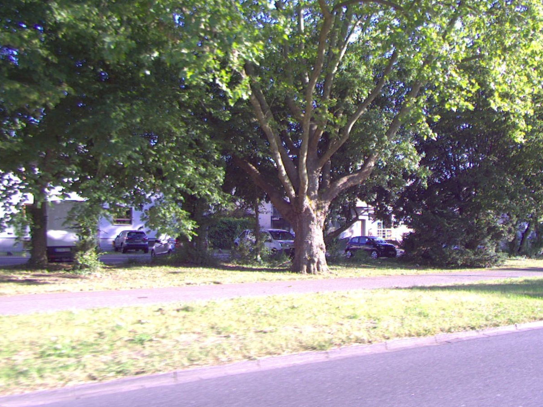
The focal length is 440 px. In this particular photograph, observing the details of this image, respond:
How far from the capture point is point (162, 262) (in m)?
17.2

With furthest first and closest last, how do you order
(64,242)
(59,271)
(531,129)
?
(531,129), (64,242), (59,271)

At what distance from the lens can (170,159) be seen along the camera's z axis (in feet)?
43.5

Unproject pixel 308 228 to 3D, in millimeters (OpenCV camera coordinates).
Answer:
(1447, 952, 17316)

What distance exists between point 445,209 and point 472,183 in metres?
4.25

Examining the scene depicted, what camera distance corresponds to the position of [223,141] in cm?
1535

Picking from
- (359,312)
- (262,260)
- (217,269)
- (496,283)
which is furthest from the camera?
(262,260)

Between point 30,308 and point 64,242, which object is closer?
point 30,308

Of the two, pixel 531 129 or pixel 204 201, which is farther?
pixel 531 129

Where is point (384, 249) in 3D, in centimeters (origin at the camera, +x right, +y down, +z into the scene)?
(684, 269, 2641)

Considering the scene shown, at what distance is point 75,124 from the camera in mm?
11858

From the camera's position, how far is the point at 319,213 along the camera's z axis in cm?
1774

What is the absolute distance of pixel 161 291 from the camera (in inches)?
389

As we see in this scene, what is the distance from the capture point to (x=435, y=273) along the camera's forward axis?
1485cm

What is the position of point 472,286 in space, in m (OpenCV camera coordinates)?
(4.88, 1.94, 10.50)

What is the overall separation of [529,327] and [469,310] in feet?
3.35

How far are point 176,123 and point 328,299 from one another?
22.8ft

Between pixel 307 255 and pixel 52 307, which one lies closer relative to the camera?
pixel 52 307

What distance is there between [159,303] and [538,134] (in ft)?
63.3

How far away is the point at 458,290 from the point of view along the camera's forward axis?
9.80 m

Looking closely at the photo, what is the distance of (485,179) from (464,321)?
2124 cm

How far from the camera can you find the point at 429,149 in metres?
23.0

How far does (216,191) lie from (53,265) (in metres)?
5.85
